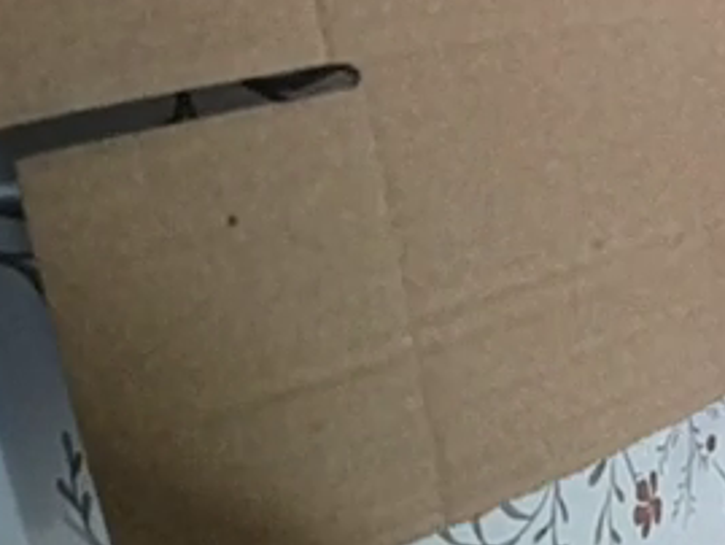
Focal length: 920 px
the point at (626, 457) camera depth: 0.226 metres
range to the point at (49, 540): 0.109 metres
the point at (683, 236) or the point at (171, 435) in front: The point at (171, 435)
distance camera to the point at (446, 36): 0.114 metres
